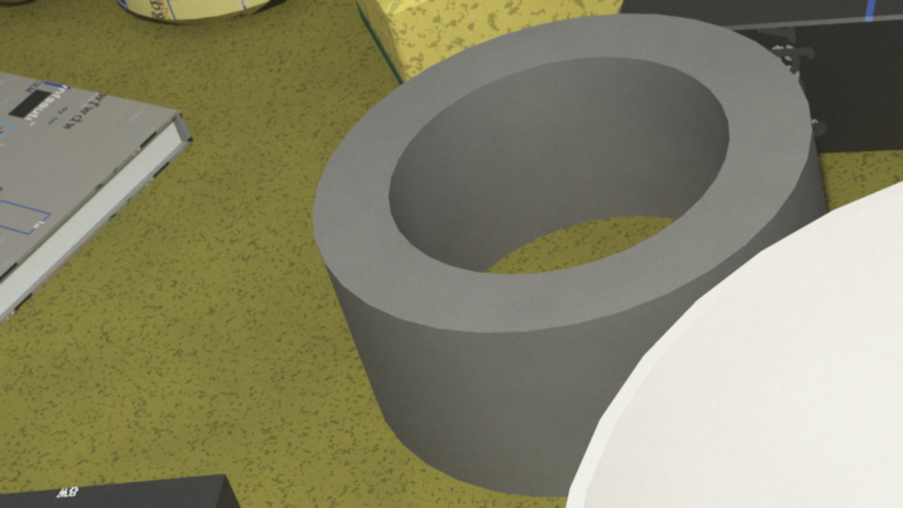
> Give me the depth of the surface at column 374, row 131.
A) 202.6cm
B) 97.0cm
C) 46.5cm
C)
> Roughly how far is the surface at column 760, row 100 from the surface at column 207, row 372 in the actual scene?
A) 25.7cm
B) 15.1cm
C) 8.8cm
B)
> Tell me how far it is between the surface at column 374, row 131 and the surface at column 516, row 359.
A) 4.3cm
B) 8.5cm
B)
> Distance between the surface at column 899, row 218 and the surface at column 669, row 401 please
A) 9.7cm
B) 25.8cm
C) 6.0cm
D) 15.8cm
C)
